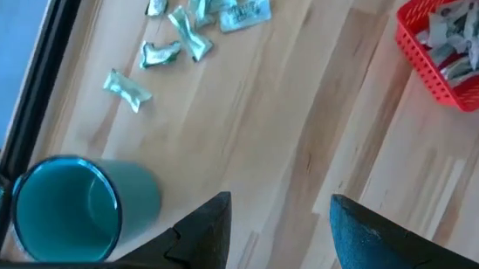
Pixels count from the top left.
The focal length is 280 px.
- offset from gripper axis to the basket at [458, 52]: 19.8 cm to the right, then 6.1 cm up
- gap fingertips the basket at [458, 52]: 30.0 cm
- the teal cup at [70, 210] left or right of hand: Left
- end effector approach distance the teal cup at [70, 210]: 18.4 cm
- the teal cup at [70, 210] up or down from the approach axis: Down
